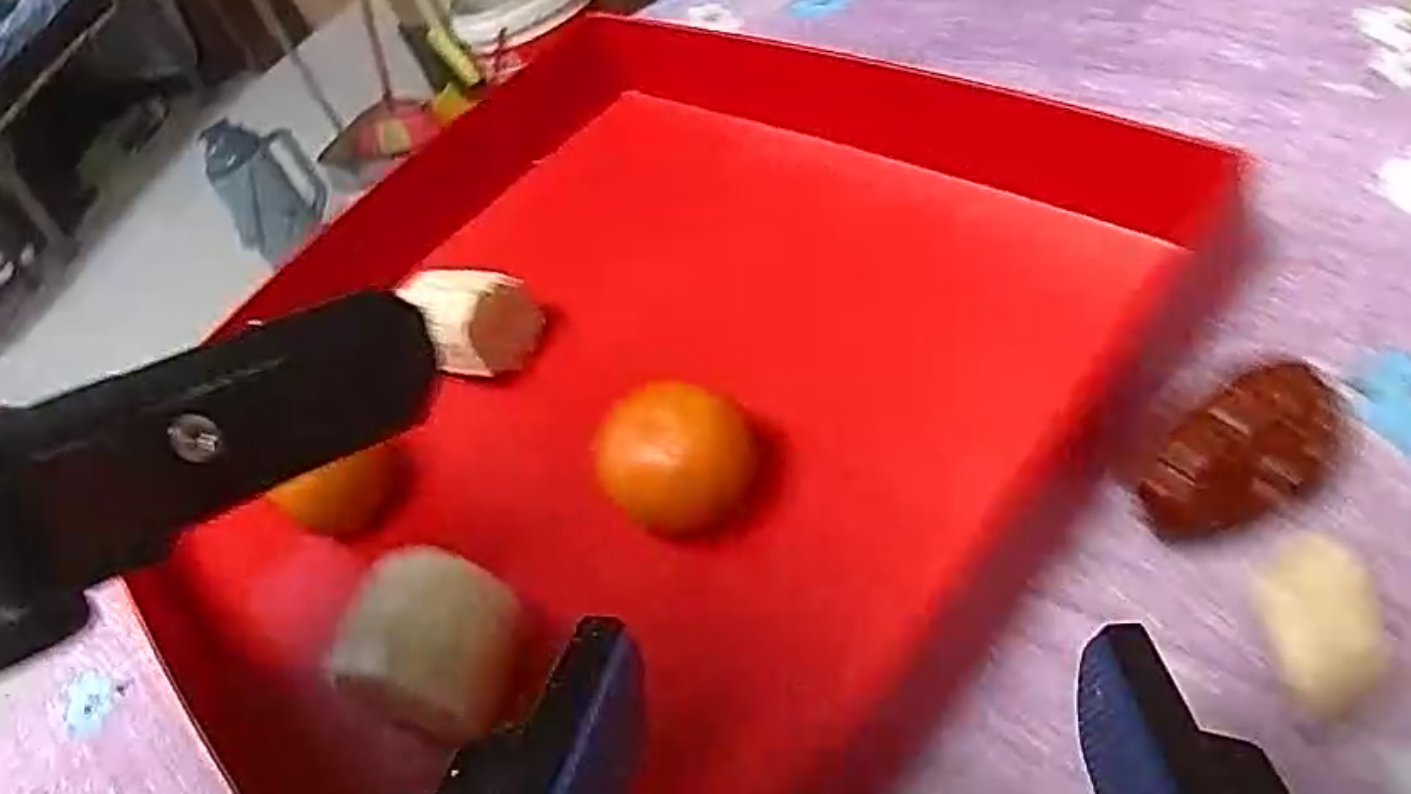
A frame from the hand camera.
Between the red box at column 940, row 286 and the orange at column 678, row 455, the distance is 0.082 metres.
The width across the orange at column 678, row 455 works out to 0.034 metres.
